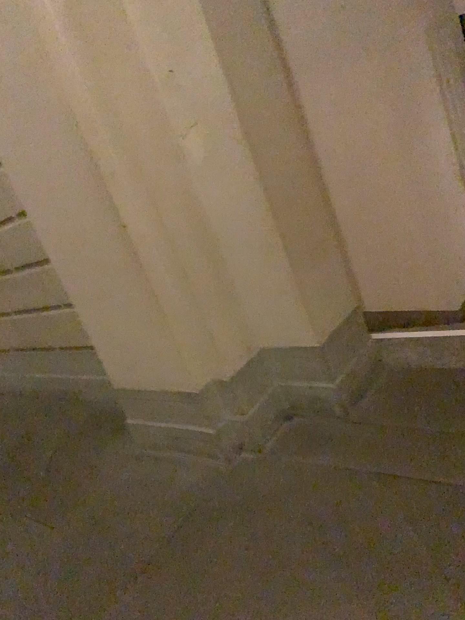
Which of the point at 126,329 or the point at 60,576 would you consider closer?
the point at 60,576

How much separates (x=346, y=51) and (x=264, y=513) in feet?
8.73

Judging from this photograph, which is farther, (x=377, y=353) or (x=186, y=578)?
(x=377, y=353)

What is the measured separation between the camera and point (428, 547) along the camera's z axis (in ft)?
4.54

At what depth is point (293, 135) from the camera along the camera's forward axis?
197 centimetres

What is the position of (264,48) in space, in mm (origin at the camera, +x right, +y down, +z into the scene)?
(121, -939, 1894)

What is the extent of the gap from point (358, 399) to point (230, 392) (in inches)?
21.1

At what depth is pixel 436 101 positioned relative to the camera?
4.25 metres

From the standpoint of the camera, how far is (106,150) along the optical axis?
5.80ft

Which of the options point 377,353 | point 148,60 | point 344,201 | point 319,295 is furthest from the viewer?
point 344,201

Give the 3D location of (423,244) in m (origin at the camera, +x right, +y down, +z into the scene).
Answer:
(1.41, -0.43, 3.76)

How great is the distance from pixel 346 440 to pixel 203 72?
1413 millimetres

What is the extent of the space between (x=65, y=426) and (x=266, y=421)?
1484mm

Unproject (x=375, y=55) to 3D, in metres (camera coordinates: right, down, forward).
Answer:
(0.95, -1.63, 3.38)

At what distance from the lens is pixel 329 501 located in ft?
5.52

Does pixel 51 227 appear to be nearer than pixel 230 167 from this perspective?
No

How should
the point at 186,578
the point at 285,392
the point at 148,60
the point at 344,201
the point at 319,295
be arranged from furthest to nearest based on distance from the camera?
the point at 344,201, the point at 285,392, the point at 319,295, the point at 148,60, the point at 186,578

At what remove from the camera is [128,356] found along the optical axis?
2203mm

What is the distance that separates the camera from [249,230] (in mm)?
1938

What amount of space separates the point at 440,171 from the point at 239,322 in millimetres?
2915

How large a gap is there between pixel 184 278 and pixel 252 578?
102cm

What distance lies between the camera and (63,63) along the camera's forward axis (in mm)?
1660

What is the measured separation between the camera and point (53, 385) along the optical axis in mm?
3551
